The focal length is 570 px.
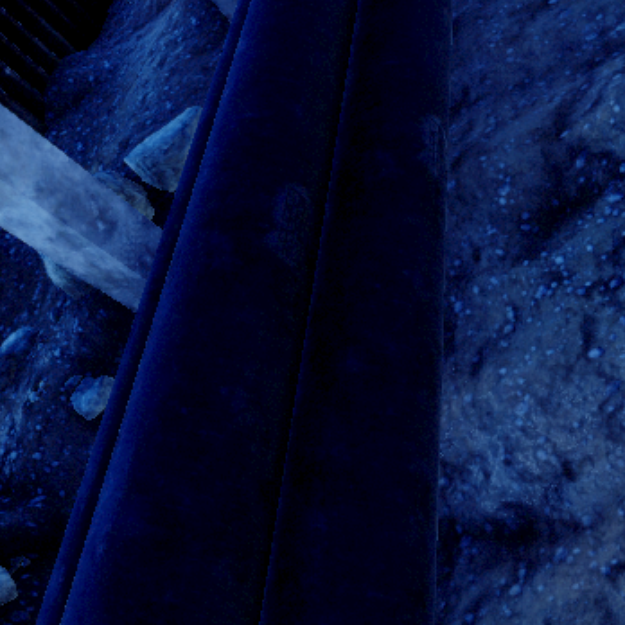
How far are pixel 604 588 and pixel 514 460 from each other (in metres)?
1.06

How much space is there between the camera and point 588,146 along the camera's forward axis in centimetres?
476

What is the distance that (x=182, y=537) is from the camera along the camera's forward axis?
1.83 meters

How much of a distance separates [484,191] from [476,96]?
4.14 feet

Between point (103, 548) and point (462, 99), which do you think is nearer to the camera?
point (103, 548)

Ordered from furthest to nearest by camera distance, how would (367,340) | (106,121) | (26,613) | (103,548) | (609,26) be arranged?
(106,121) → (609,26) → (26,613) → (367,340) → (103,548)

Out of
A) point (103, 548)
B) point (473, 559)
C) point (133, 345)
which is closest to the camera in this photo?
point (103, 548)

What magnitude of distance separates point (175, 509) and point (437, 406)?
1.29m

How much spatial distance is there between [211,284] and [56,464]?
4321 mm

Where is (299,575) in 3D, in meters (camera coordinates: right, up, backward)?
(-0.06, -1.00, -2.13)

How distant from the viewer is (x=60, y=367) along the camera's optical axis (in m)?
6.17

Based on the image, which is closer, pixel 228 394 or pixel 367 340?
pixel 228 394

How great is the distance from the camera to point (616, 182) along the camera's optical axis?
4.60m

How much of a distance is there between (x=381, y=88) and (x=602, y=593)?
306 cm

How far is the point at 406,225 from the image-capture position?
9.77ft

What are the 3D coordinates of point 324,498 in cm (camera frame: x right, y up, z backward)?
(4, -74, -225)

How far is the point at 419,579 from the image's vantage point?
2166mm

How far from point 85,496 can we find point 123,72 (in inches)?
343

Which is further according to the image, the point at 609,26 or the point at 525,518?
the point at 609,26

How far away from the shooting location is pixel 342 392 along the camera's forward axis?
8.17 feet

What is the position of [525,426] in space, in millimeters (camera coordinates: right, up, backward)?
(1461, -815, -4158)

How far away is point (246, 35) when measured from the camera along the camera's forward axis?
341 cm

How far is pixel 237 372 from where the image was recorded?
2179mm
